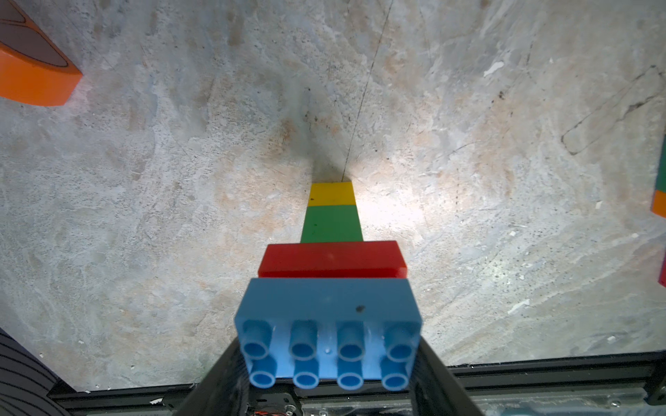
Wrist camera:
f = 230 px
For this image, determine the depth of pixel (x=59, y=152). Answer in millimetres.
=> 188
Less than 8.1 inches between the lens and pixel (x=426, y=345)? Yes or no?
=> yes
